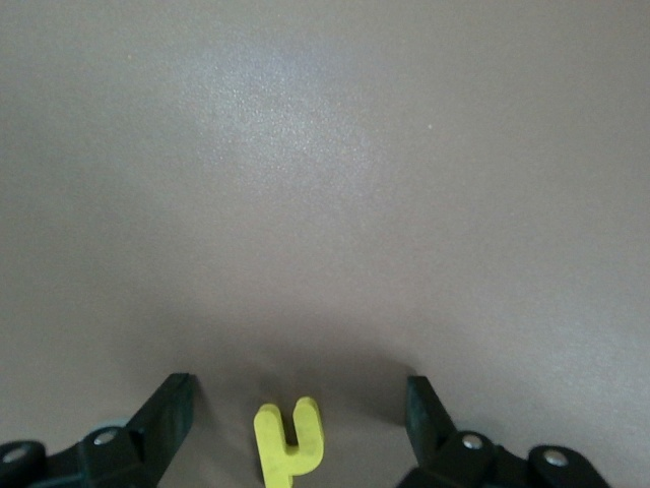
[INFO] distance camera to the surface at [239, 25]: 15.4 cm.
[INFO] Euclidean distance the surface at [566, 150] to the surface at [623, 353]: 7.9 cm.
[INFO] the surface at [101, 448] depth: 10.3 cm.
[INFO] viewer distance to the surface at [20, 215]: 15.3 cm.
[INFO] the surface at [136, 371] distance to camera: 15.0 cm.
[INFO] depth reading for the surface at [623, 353]: 14.7 cm.
[INFO] estimated depth of the surface at [566, 150]: 14.9 cm.
